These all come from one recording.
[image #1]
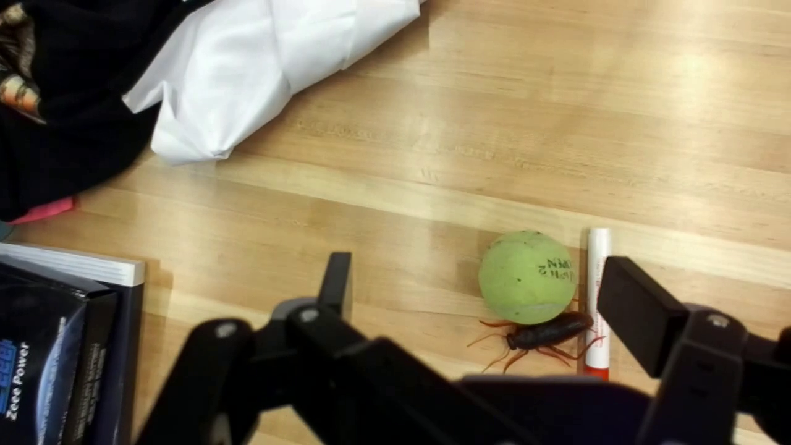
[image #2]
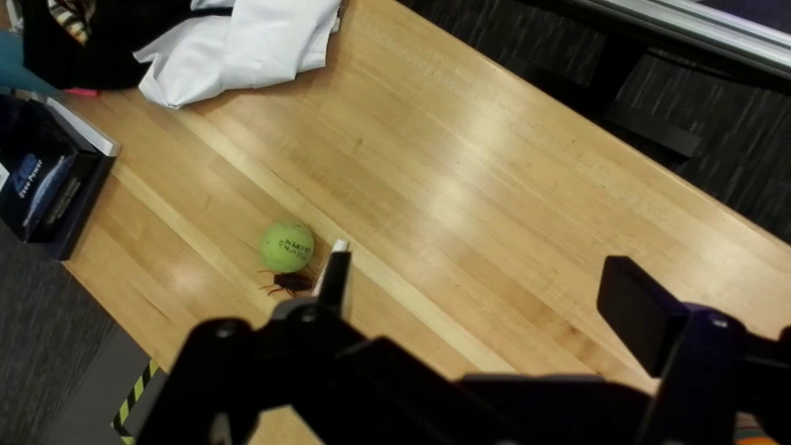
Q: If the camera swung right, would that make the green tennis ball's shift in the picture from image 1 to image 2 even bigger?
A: yes
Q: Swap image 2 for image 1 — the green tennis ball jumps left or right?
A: right
